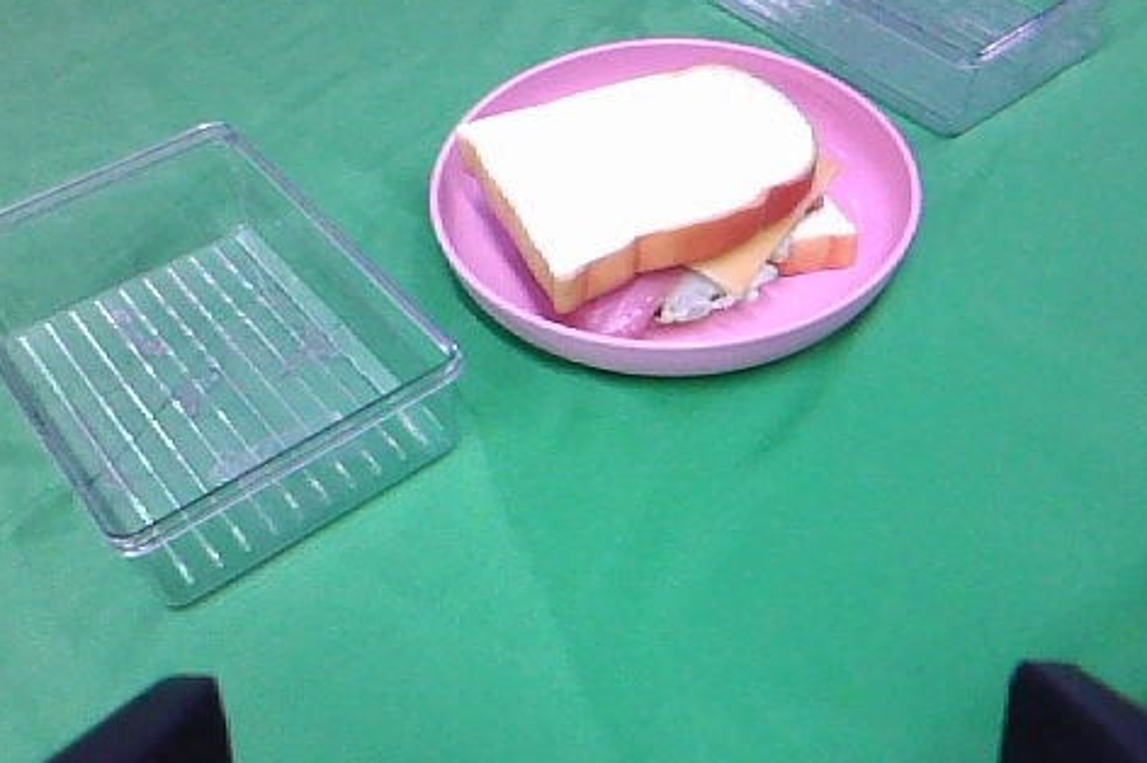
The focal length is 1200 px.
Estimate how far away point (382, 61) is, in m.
0.64
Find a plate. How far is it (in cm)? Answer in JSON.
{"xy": [876, 188], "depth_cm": 53.3}
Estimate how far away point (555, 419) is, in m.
0.47
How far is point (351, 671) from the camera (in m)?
0.40
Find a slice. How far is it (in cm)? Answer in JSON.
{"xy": [645, 173], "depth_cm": 49.2}
